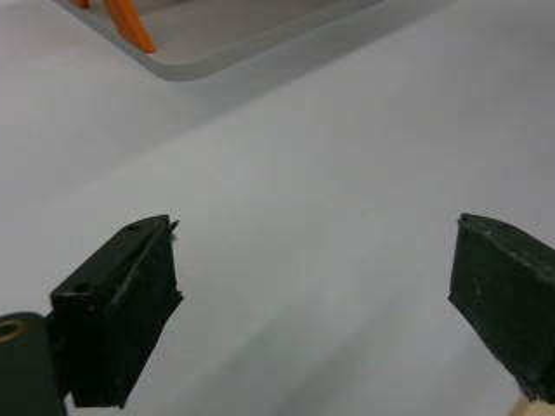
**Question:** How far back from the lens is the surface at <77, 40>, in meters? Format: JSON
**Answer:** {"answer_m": 0.295}

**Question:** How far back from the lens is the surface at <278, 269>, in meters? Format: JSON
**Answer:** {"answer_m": 0.153}

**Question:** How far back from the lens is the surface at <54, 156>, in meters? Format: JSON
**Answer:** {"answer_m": 0.203}

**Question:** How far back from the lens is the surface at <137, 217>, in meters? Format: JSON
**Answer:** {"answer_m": 0.174}

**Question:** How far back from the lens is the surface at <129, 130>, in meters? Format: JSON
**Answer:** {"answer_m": 0.216}

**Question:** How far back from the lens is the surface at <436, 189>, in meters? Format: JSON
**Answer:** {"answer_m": 0.182}

